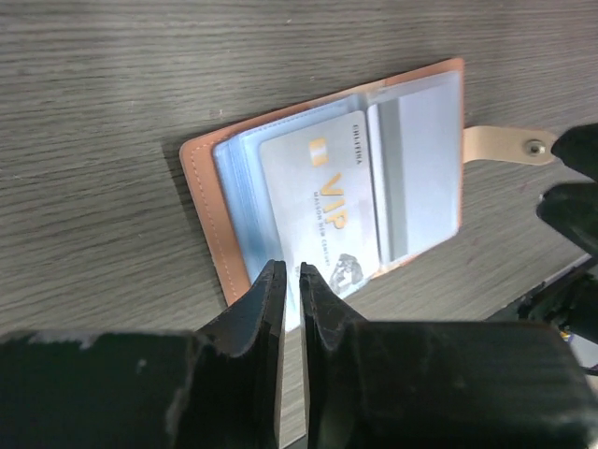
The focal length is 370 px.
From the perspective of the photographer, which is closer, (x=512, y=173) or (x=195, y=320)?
(x=195, y=320)

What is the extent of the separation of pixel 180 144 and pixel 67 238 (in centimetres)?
5.0

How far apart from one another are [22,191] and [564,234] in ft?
0.570

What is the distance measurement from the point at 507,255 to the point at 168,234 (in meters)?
0.274

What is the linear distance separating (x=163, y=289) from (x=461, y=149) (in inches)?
6.84

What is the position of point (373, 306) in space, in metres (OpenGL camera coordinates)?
(0.045, -0.049, -0.223)

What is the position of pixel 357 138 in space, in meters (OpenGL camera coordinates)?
(0.026, 0.039, -0.165)

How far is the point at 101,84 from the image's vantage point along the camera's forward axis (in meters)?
0.115

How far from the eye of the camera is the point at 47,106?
4.29 inches

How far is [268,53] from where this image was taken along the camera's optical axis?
0.462 feet

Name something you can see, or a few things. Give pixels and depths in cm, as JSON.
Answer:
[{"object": "pale VIP credit card", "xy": [322, 206], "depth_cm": 16.5}]

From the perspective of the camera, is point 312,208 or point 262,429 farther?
point 312,208

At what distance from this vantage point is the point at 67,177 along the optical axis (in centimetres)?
11.7

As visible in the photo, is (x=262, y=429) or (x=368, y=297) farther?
(x=368, y=297)

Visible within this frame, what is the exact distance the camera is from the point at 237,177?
0.141 meters

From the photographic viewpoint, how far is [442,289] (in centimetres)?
26.1

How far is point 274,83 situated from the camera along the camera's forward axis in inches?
5.74

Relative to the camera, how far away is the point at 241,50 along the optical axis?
13.5 cm
